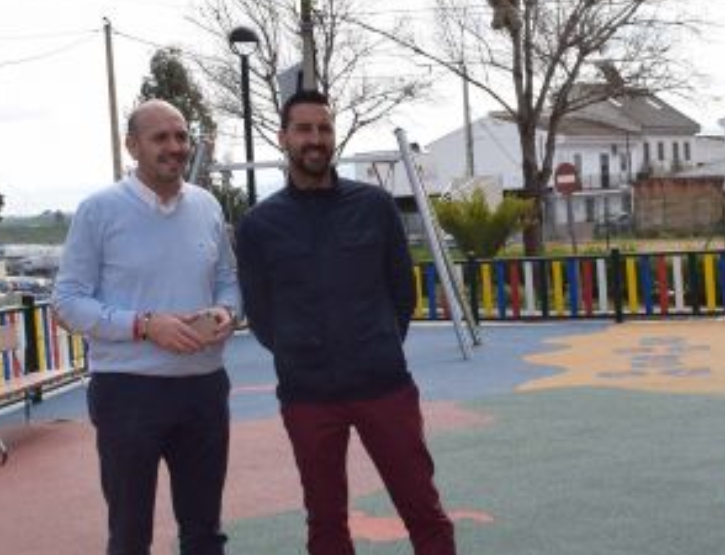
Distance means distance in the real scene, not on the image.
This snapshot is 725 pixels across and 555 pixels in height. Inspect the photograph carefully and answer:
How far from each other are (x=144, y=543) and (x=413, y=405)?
3.09 ft

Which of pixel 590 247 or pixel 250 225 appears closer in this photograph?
pixel 250 225

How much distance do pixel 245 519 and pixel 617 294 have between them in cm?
1049

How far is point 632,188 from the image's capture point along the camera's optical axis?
5682cm

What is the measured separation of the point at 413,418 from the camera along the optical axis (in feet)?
14.7

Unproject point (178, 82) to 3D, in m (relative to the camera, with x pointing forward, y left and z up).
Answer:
(40.38, 5.31, 5.64)

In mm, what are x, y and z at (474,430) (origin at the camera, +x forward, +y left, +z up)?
(9485, -758, -1031)

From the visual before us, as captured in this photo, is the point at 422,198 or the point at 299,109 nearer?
the point at 299,109

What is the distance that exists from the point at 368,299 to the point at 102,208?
0.88 m

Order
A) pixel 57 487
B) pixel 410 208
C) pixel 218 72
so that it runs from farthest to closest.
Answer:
pixel 218 72 → pixel 410 208 → pixel 57 487

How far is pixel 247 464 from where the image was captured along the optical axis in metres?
8.68

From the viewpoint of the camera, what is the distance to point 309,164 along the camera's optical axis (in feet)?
14.4

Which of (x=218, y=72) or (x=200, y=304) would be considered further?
(x=218, y=72)

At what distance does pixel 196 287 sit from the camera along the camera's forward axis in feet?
14.3

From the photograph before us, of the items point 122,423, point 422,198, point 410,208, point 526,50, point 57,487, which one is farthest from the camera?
point 526,50

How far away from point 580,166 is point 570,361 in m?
57.1

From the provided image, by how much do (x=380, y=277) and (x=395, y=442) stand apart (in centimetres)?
53

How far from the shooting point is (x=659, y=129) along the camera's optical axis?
249 ft

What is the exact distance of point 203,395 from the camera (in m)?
4.31

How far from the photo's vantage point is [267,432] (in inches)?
392

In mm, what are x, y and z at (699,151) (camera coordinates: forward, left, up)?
(79362, -19076, 7140)

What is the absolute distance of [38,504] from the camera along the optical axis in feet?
25.6

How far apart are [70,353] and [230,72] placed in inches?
977
